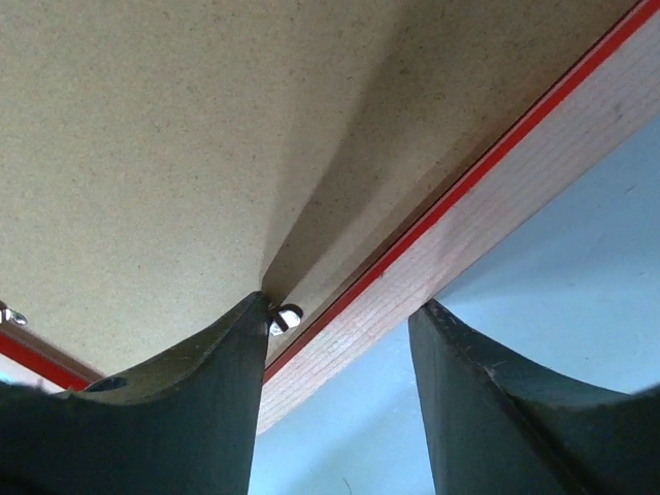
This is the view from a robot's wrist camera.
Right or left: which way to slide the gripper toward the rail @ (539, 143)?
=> Pretty sure it's right.
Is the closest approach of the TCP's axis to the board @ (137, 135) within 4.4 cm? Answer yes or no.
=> No.
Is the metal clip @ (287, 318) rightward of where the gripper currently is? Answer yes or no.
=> No.
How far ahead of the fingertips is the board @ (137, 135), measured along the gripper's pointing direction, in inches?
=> Around 0.8 in to go.
